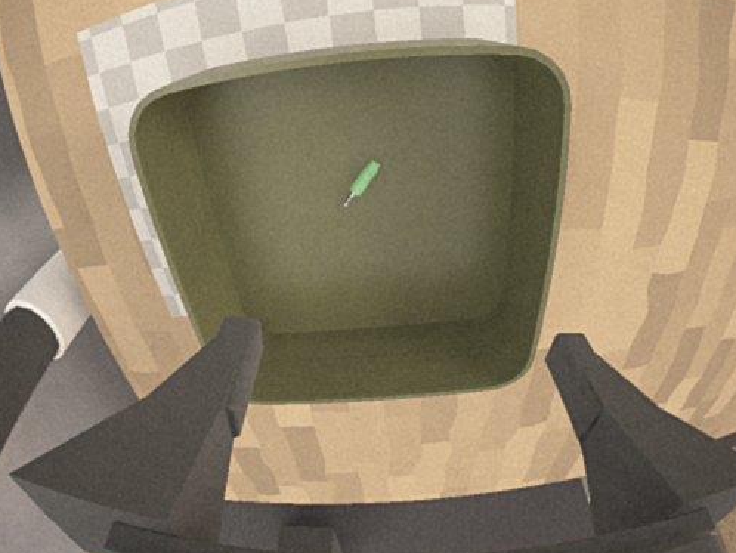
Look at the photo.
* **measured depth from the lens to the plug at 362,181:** 30.2 cm
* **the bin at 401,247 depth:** 34.4 cm
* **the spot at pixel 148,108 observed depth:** 20.4 cm
